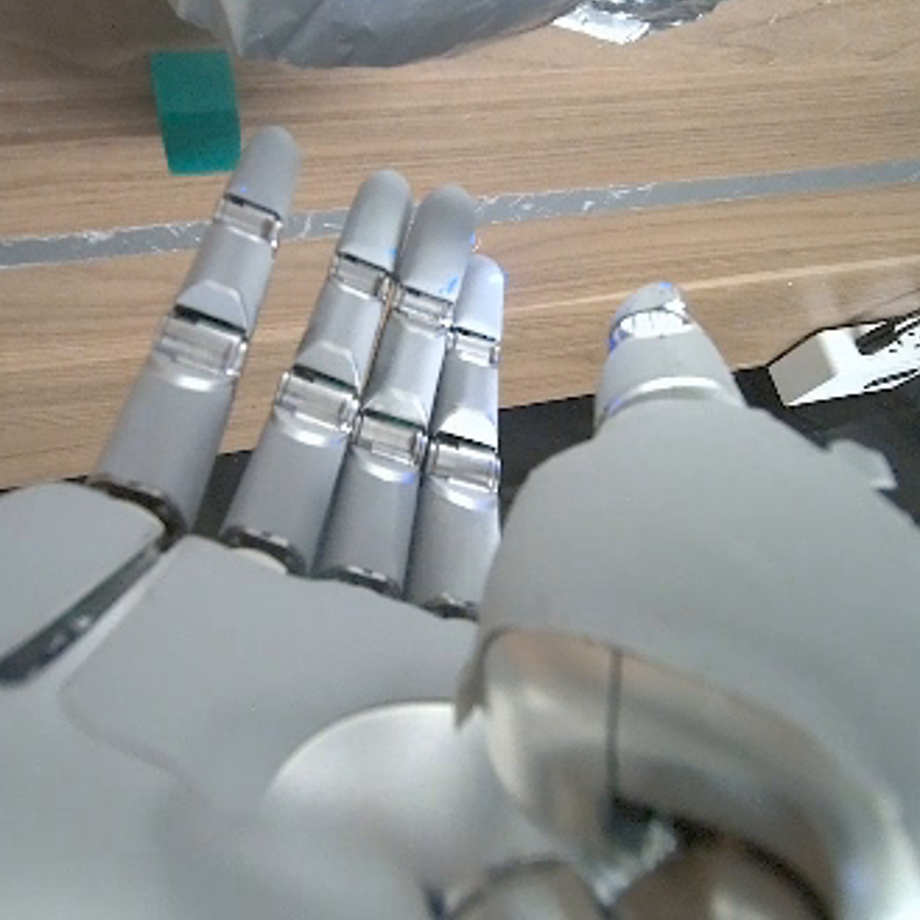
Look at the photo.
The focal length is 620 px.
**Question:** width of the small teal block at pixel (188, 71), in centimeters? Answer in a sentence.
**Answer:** A grasp on the small teal block at pixel (188, 71) requires a jaw opening of about 2.6 cm.

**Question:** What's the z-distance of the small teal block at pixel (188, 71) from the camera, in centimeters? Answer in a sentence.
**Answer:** Measured from the camera, the small teal block at pixel (188, 71) is 20.6 cm away.

